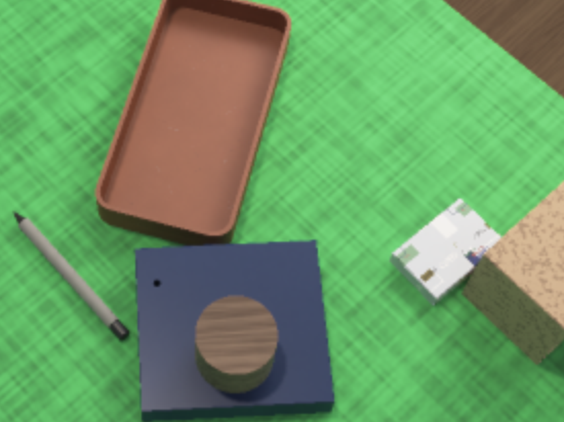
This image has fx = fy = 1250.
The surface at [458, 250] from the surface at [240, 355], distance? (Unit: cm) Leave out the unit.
17.8
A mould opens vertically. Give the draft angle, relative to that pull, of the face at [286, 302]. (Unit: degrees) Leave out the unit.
90
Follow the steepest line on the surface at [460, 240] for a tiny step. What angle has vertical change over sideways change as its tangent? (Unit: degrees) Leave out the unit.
0
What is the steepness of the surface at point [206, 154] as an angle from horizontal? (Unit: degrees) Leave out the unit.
0
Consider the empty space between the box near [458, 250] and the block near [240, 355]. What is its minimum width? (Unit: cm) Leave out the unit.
5.0
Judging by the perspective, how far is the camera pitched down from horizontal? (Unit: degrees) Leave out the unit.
64
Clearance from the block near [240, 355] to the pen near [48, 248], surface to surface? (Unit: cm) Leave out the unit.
0.6
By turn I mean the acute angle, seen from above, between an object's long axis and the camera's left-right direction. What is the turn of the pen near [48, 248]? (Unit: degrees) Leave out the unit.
47
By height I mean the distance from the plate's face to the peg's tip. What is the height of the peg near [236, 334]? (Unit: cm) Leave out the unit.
3.8
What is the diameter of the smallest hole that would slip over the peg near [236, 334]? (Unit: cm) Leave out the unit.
5.0
